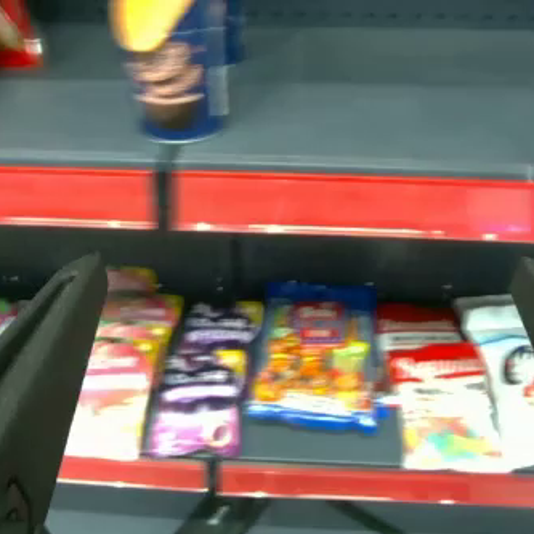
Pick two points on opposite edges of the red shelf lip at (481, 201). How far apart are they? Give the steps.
True size ~ 3.9 cm
Edges: (480, 240), (482, 180)
Size in pixels = sqrt((482 - 480)**2 + (240 - 180)**2) = 60 px
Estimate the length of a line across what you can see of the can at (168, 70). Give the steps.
True size ~ 6.4 cm
Edges: (129, 72), (224, 68)
Size in pixels = sqrt((224 - 129)**2 + (72 - 68)**2) = 95 px
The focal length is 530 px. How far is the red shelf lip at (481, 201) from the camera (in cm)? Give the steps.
Depth = focal length * true size / size in pixels = 530 * 3.9 / 60 = 34.5 cm
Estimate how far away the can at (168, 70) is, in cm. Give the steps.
Depth = focal length * true size / size in pixels = 530 * 6.4 / 95 = 35.7 cm
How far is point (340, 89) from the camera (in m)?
0.450
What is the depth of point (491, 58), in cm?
50.1
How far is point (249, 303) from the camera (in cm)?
79.3
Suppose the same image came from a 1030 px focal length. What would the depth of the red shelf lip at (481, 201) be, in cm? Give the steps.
Depth = focal length * true size / size in pixels = 1030 * 3.9 / 60 = 67.0 cm
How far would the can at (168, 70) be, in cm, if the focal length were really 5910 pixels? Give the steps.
Depth = focal length * true size / size in pixels = 5910 * 6.4 / 95 = 398.1 cm
